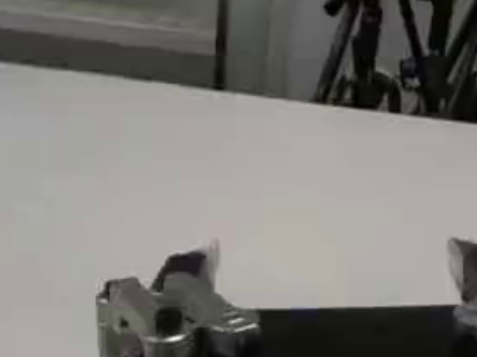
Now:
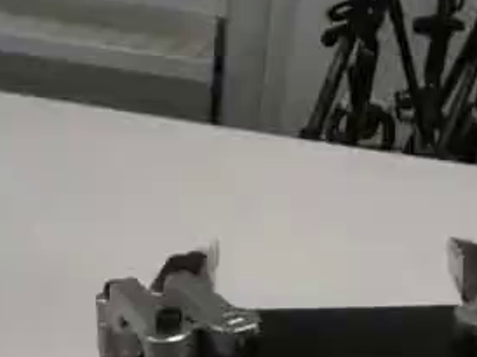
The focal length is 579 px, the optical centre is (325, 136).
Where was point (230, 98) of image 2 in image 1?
[234, 72]
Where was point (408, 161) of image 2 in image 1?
[417, 123]
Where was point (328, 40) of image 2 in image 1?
[330, 10]
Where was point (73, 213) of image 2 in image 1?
[80, 179]
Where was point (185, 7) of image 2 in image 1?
out of view
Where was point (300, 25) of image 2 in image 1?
out of view
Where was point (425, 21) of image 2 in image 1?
out of view
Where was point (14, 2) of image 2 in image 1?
out of view
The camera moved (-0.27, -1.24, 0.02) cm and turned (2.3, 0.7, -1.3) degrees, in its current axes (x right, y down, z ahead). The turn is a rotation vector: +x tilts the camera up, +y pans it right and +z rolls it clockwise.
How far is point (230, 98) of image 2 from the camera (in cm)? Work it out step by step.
Match in image 1: (234, 72)
Lens distortion: small
Corrected for the turn = (234, 72) rotated by (-2.3, -0.7, 1.3) degrees = (228, 93)
Shift in y = 93 − 98 = -5 px, too small to triangulate
Estimated depth ≈ 104.7 cm
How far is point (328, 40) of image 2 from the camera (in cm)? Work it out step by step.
Match in image 1: (330, 10)
Lens distortion: small
Corrected for the turn = (330, 10) rotated by (-2.3, -0.7, 1.3) degrees = (325, 34)
Shift in y = 34 − 40 = -6 px, too small to triangulate
Estimated depth ≈ 115.0 cm
